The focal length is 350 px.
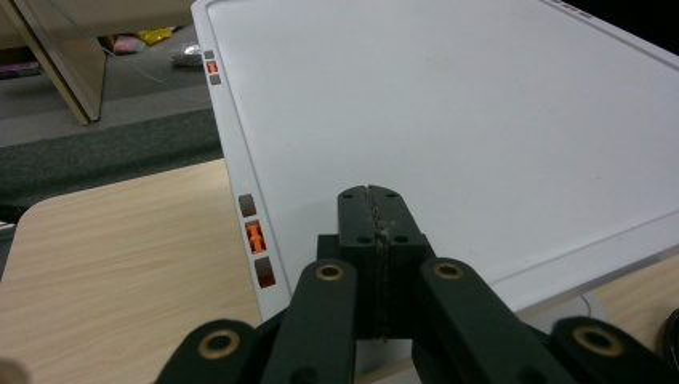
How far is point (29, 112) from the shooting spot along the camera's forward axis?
1431 mm

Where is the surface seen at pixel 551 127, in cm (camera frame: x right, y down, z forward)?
(9.3, -2.9, 15.1)

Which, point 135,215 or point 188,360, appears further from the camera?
point 135,215

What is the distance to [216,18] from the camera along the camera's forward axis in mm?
222

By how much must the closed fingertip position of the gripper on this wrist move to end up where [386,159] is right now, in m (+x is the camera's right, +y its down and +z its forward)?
(0.009, -0.021, 0.024)

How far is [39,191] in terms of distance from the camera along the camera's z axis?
3.783 feet

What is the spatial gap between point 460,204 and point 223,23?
0.186m

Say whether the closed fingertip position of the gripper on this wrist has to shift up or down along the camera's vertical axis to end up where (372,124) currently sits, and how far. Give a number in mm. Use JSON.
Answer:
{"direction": "up", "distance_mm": 37}

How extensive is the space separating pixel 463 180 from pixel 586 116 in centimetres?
7.6

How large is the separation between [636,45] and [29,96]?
2031 millimetres

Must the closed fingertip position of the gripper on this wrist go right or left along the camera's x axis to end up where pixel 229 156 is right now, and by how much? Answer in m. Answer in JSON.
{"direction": "left", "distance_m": 0.052}

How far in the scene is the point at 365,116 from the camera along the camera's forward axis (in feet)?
0.509

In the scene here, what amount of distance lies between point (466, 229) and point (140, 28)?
1.492m

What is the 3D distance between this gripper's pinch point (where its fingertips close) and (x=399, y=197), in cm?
2.1

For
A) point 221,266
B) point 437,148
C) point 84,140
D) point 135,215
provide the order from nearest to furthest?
point 437,148 < point 221,266 < point 135,215 < point 84,140

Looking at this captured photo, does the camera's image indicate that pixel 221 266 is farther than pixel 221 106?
Yes

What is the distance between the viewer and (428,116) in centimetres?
15.5

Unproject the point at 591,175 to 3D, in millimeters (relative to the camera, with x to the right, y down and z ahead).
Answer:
(96, -7, 131)

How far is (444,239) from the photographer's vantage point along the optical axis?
0.369ft

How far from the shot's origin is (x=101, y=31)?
1212mm

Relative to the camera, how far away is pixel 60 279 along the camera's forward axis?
0.930ft

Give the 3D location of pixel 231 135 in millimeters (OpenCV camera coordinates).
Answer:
(-44, -23, 142)

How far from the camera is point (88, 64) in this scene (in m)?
1.469

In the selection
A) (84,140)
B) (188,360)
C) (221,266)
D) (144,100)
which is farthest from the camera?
(144,100)

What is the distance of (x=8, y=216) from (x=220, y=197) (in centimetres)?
107.1

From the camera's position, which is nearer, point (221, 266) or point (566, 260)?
point (566, 260)

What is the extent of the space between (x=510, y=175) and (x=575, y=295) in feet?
0.155
